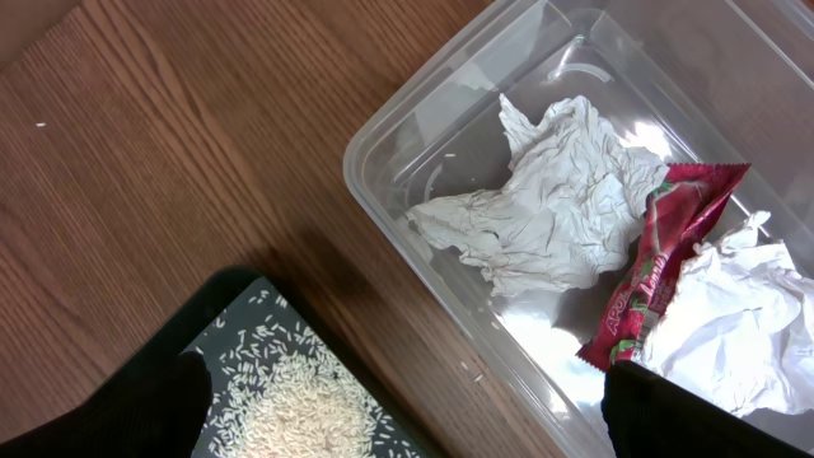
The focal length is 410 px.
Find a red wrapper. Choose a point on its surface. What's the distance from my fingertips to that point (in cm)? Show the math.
Where the fingertips would meet: pixel (405, 377), depth: about 9.5 cm
Red wrapper: pixel (655, 255), depth: about 21.8 cm
Forward = object depth - fingertip depth = 21.8 - 9.5 = 12.3 cm
Right of the fingertips: about 13.2 cm
Down from the fingertips: about -2.1 cm
Total distance = sqrt(forward^2 + right^2 + down^2) = sqrt(12.3^2 + 13.2^2 + (-2.1)^2) = 18.2 cm
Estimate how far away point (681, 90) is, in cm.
26.8
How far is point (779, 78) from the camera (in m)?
0.263
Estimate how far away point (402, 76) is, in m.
0.283
